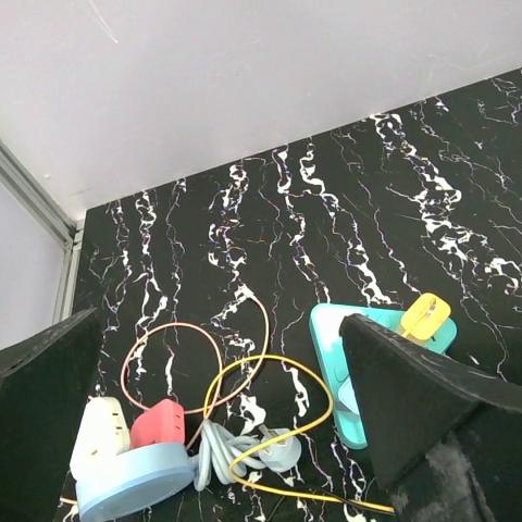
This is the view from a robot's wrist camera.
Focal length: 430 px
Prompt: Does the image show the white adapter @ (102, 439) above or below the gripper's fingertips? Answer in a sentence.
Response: In the image, the white adapter @ (102, 439) is below the gripper's fingertips.

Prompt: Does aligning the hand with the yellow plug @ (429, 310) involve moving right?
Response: Yes.

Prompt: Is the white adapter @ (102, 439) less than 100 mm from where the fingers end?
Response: No.

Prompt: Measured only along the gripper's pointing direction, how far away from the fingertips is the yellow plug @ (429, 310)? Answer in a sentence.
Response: The gripper's remaining advance to be level with the yellow plug @ (429, 310) is 4.8 in.

